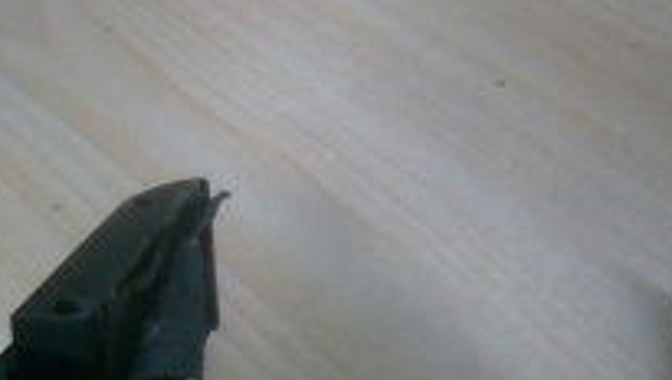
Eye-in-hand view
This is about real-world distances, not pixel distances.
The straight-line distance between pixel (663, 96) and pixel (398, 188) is 52 millimeters.
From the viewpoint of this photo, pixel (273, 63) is 151 millimeters away.
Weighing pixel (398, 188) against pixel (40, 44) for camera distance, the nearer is pixel (398, 188).
